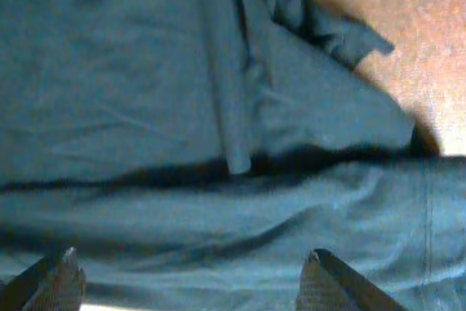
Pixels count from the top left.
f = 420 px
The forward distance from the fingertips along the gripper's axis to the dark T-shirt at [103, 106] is 9.1in.
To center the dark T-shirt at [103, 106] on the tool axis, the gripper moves 2.7in left and 2.3in down.
